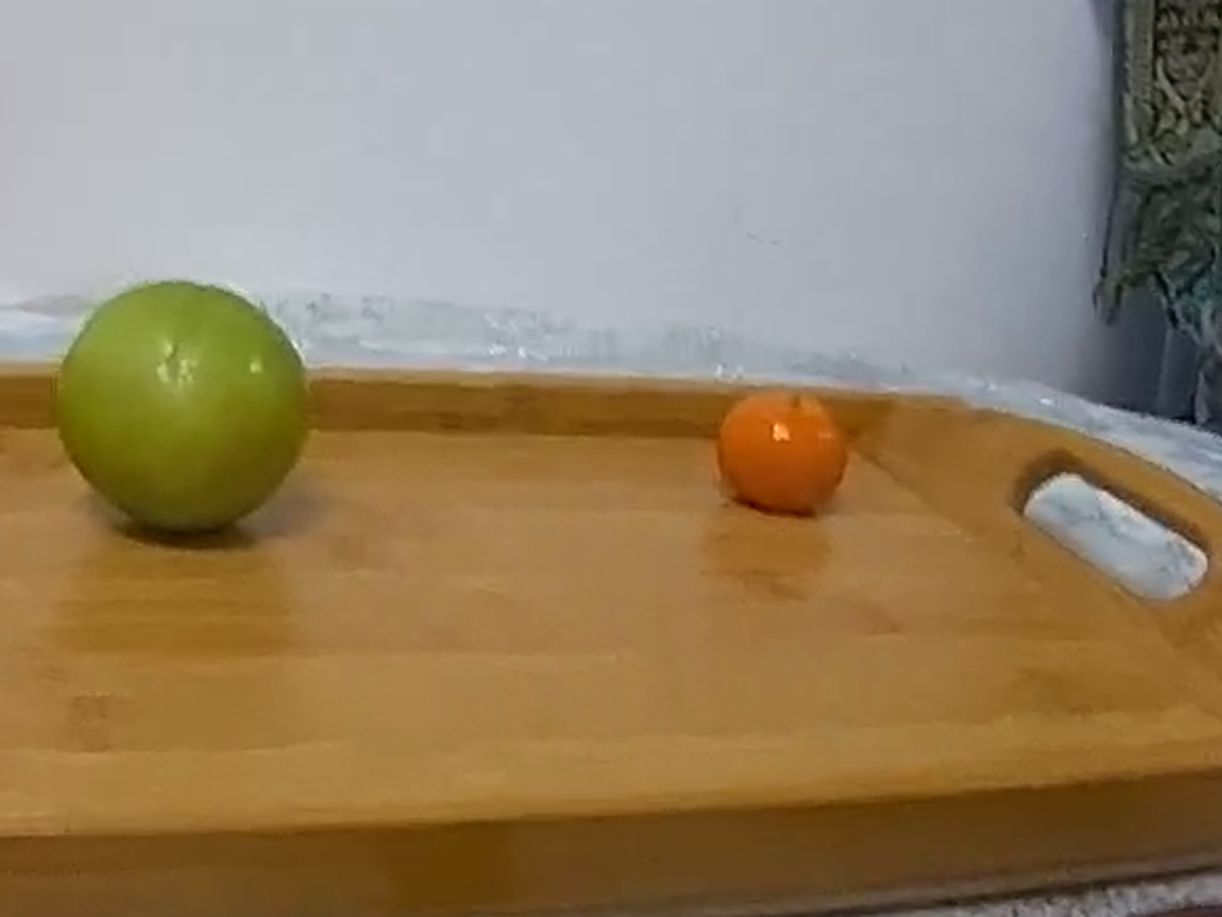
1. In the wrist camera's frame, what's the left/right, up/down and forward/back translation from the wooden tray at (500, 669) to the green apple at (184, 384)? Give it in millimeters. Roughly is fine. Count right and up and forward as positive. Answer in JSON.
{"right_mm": -71, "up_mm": 63, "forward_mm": 26}
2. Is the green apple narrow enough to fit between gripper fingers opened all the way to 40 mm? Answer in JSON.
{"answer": false}
